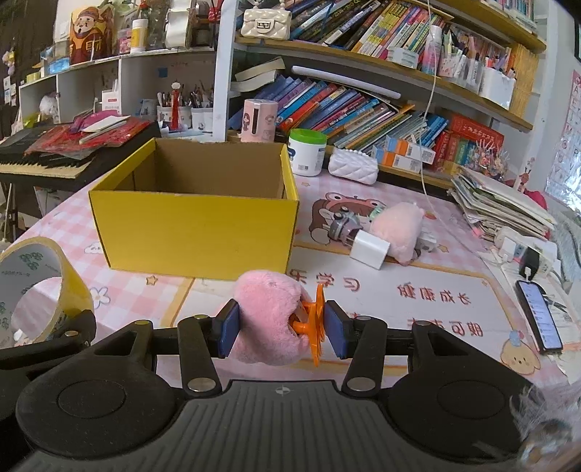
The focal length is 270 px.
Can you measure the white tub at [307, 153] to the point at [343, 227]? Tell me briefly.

Straight line: 0.264 m.

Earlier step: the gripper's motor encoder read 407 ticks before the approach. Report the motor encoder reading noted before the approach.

407 ticks

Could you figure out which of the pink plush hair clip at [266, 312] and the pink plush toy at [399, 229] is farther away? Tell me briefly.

The pink plush toy sits farther back.

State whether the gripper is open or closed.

Partly open, around a pink object

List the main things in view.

A yellow box, pink fuzzy objects, a phone, books, a stack of papers, a white tub with a green lid, a pink cylinder, a keyboard instrument and a dark gripper.

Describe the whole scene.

A cluttered table with a patterned cloth holds an open yellow box, soft pink objects, a phone and a stack of papers. Behind it, shelves are packed with books, pens and containers, and a keyboard instrument stands at the left. The dark gripper is at the bottom of the view, with a pink fuzzy object between its fingertips.

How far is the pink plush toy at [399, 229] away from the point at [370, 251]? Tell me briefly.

It's about 0.056 m.

